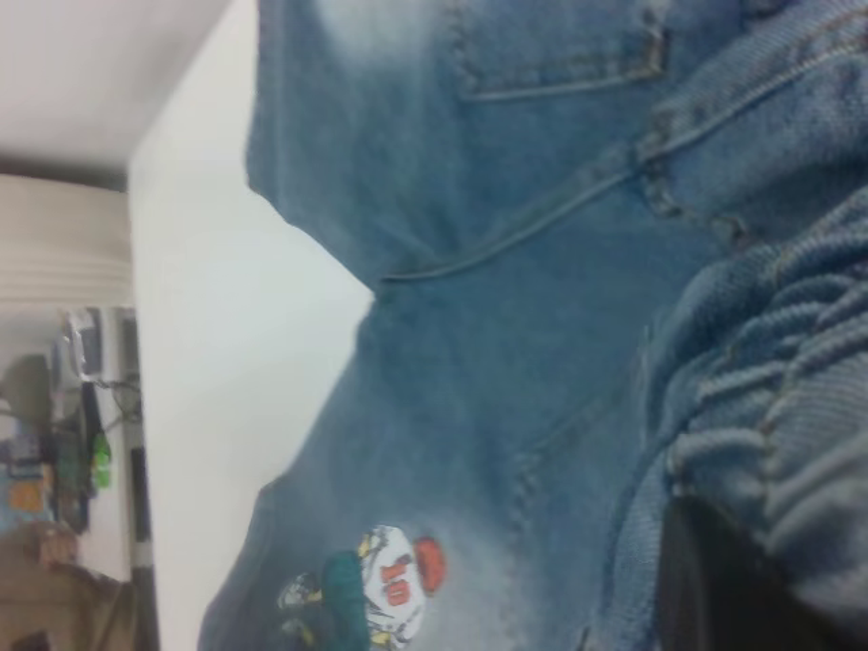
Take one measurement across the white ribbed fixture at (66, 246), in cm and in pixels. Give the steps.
True span ≈ 15.9 cm
Edges: (66, 183), (66, 305)
Span in the image = 305 - 183 = 122 px
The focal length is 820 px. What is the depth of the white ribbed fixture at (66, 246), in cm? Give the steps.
Distance from the camera = focal length · true span / span in the image = 820 · 15.9 / 122 = 106.9 cm
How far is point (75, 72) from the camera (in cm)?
83.0
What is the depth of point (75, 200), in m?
1.049
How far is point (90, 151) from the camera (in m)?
1.033
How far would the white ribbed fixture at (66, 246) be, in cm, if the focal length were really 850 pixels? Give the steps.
Distance from the camera = focal length · true span / span in the image = 850 · 15.9 / 122 = 110.8 cm
